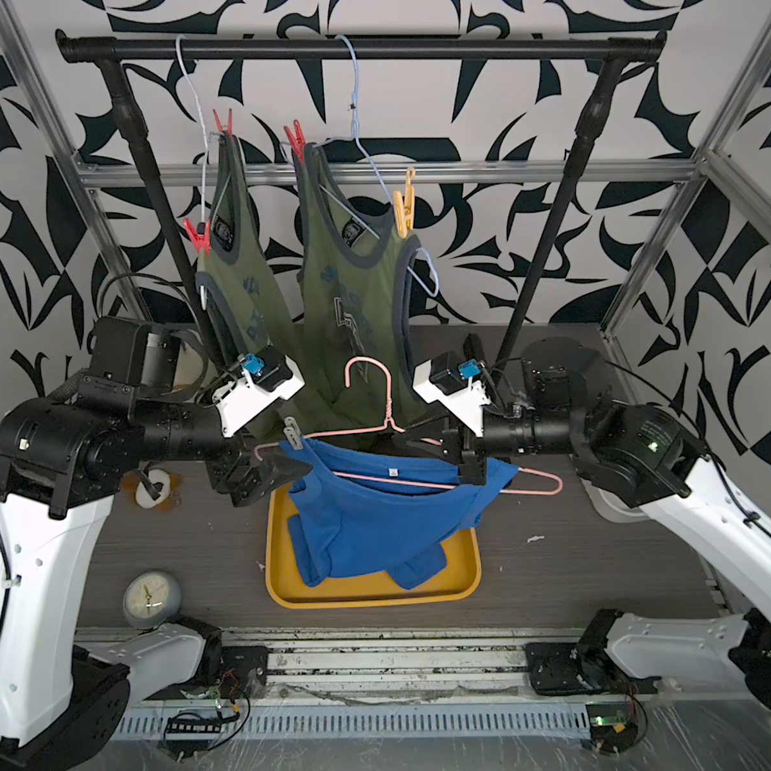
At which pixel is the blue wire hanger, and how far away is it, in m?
(423, 267), 1.162 m
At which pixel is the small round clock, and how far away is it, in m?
(151, 599), 0.789 m
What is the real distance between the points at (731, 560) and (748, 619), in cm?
15.0
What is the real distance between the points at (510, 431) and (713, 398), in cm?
66.9
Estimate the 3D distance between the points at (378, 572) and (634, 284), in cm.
89.8
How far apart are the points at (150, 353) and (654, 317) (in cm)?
110.4
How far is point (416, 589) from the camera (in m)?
0.828
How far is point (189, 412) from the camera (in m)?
0.457
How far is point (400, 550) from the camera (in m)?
0.851
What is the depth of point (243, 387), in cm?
44.6
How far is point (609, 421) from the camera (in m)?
0.467
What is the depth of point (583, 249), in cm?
110.9
